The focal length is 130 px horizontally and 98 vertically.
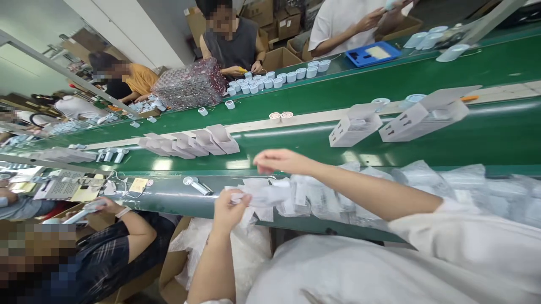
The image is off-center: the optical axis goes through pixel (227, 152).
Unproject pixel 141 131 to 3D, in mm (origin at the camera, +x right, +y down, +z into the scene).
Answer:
(-922, -306, 1427)

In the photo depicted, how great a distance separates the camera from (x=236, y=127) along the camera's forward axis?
757mm

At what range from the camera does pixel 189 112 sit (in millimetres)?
1111

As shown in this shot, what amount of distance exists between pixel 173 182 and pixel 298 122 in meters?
0.825

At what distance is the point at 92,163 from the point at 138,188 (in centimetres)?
81.9

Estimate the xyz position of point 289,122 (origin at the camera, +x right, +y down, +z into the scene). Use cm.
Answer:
(32.0, -20.7, 68.4)

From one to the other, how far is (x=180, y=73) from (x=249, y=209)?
118.5 cm

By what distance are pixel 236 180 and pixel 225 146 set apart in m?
0.221

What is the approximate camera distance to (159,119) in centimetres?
122.5

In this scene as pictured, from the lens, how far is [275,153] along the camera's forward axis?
28.6 centimetres

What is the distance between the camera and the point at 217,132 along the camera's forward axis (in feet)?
1.882

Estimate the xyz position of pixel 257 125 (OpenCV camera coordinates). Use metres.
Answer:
(0.167, -0.196, 0.724)

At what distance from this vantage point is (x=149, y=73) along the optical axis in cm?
125.0

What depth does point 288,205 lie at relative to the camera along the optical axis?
496 millimetres

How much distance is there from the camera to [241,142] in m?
0.715

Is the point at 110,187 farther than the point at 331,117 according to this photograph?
Yes

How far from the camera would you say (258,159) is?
0.301 m

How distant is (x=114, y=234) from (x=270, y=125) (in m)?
1.084

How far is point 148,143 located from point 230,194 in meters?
0.671
